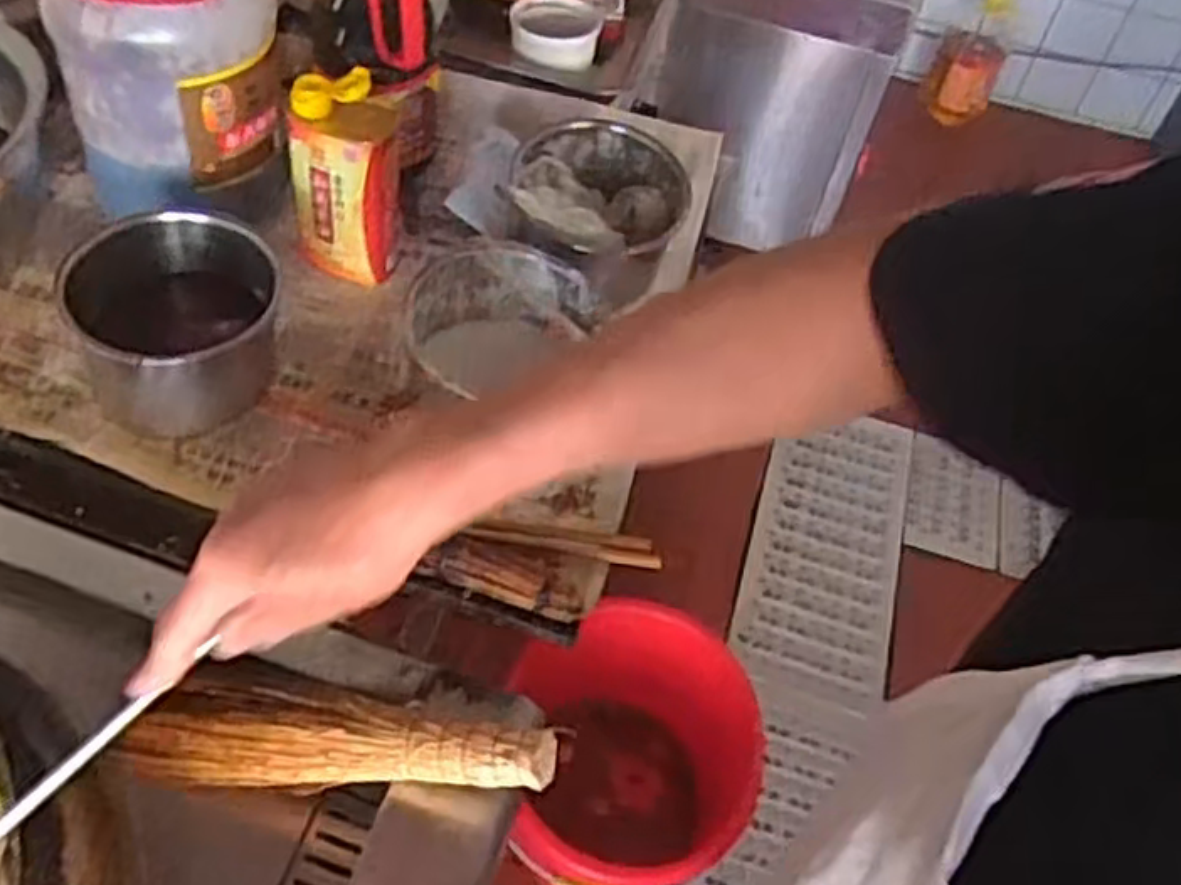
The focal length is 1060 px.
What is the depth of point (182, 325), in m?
0.75
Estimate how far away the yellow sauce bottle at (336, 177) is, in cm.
87.6
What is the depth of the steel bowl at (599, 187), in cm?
93.0
